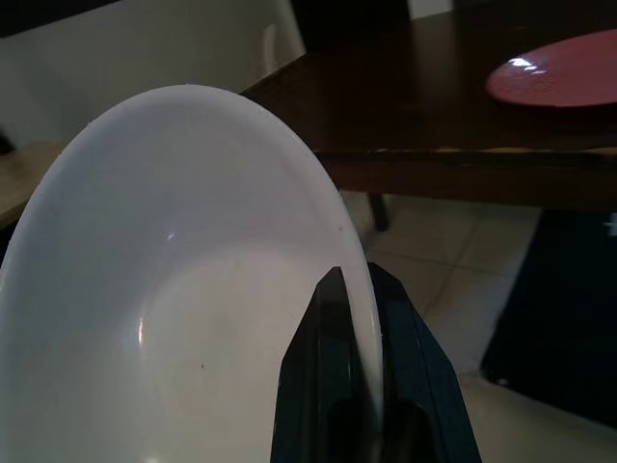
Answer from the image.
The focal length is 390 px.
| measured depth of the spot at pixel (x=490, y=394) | 80.9 cm. |
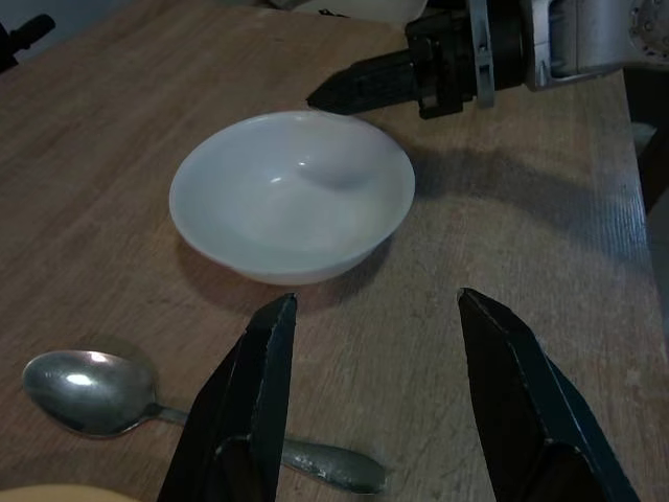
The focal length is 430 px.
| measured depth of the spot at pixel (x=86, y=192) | 33.2 cm. |
